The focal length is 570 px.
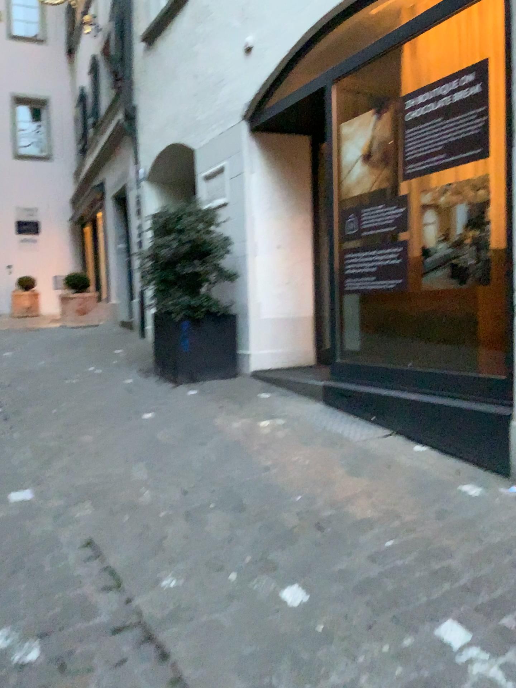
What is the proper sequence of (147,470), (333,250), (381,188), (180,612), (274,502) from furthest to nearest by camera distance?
1. (333,250)
2. (381,188)
3. (147,470)
4. (274,502)
5. (180,612)

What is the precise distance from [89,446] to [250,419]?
1.07 m

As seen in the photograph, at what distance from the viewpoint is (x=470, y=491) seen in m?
2.76

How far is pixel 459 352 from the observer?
3449 mm

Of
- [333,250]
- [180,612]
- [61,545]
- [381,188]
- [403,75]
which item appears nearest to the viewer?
[180,612]

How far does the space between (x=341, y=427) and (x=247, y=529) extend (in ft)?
4.66

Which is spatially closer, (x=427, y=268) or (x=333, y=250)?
(x=427, y=268)

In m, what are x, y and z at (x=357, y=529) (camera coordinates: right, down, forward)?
(0.43, 0.82, 2.42)

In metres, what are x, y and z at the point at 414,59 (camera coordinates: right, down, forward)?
(0.96, -1.69, 3.47)

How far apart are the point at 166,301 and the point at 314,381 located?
147cm

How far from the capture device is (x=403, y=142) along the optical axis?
3.45 metres

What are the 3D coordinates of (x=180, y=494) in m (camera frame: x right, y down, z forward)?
(-0.37, 0.77, 2.77)

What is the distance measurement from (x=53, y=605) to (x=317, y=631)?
34.7 inches

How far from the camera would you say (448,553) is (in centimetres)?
224

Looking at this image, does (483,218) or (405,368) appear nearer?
(483,218)

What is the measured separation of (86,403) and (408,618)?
296cm

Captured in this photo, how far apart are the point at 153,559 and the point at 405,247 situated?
7.88 feet

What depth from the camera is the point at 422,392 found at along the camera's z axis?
3.57 meters

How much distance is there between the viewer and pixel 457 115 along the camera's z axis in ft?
10.8

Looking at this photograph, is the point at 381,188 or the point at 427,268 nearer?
the point at 427,268

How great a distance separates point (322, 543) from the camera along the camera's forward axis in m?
2.32

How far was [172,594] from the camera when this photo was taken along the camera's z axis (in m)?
2.00

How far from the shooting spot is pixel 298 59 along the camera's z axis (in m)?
4.45
